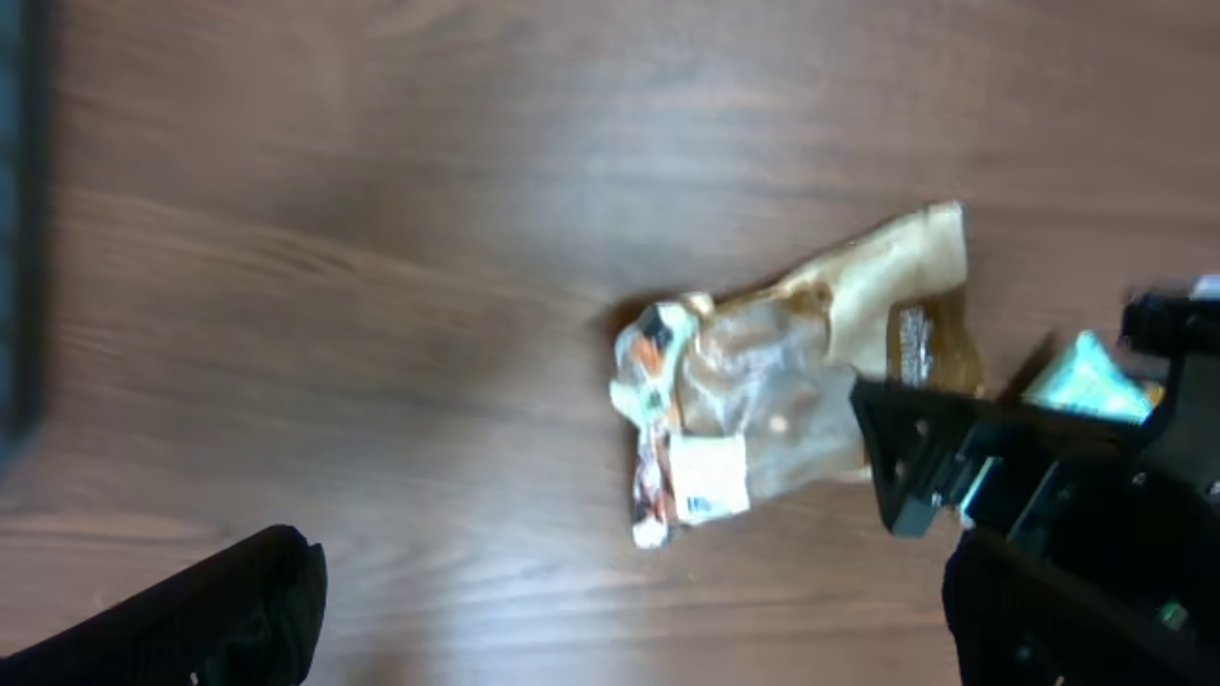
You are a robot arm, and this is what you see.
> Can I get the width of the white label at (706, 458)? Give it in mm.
42 mm.
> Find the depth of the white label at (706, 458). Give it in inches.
12.8 in.
